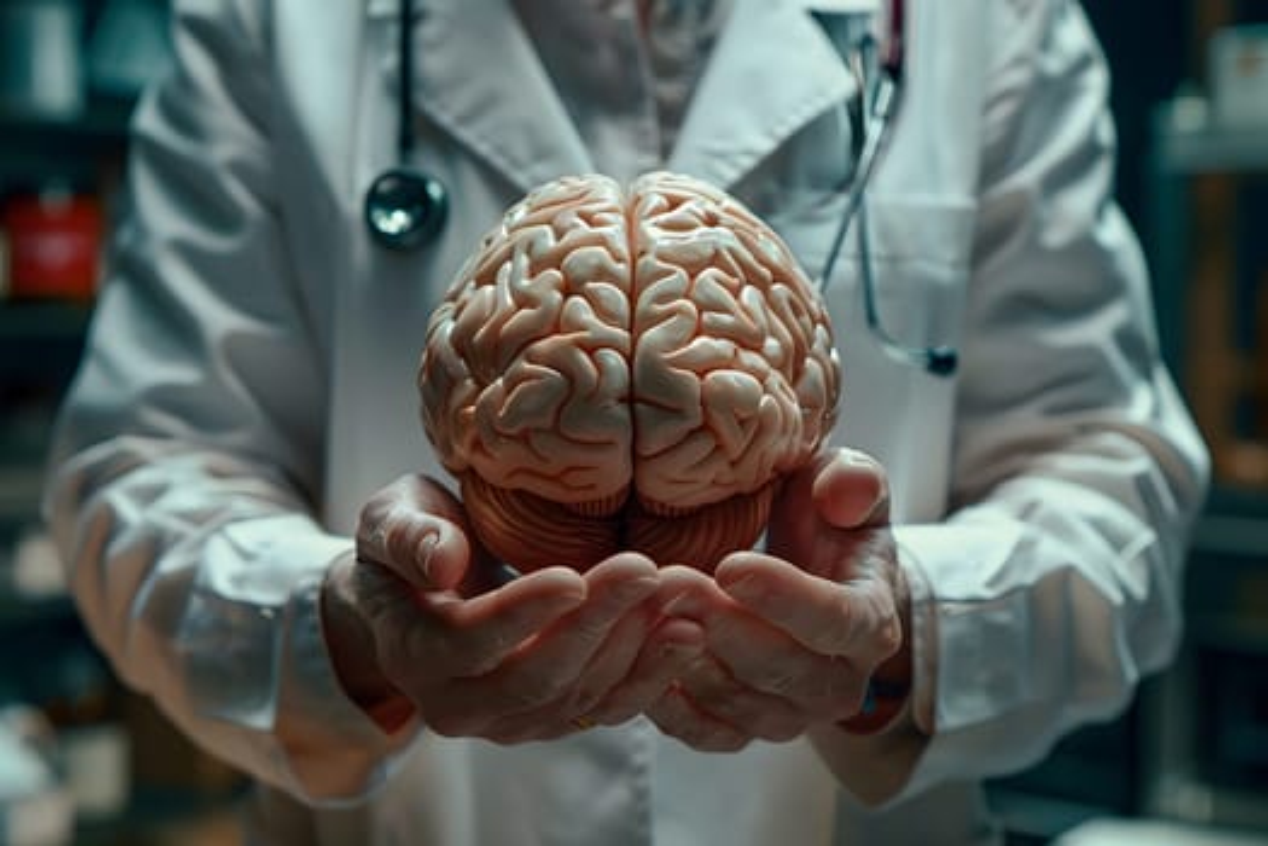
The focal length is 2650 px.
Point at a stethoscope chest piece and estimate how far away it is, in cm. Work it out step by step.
Pixel: (406, 209)
Endpoints: (365, 223), (445, 192)
Size in the image = √((445 - 365)² + (223 - 192)²) = 86 px
Physical size ≈ 3.7 cm
Distance from the camera = focal length · physical size / size in the image = 2650 · 3.7 / 86 = 114.0 cm
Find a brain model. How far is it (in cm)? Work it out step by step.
Pixel: (626, 373)
Endpoints: (448, 465), (810, 286)
Size in the image = √((810 - 448)² + (465 - 286)²) = 404 px
Physical size ≈ 14.5 cm
Distance from the camera = focal length · physical size / size in the image = 2650 · 14.5 / 404 = 95.1 cm
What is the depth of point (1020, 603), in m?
1.16
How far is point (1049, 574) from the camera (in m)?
1.18
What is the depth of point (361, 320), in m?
1.17
